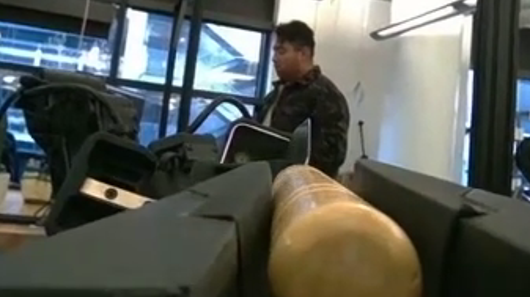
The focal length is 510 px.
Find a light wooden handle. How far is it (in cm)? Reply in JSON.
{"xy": [343, 260], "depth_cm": 6.2}
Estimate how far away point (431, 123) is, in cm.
427.8
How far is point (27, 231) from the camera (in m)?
1.543
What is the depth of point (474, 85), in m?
0.539
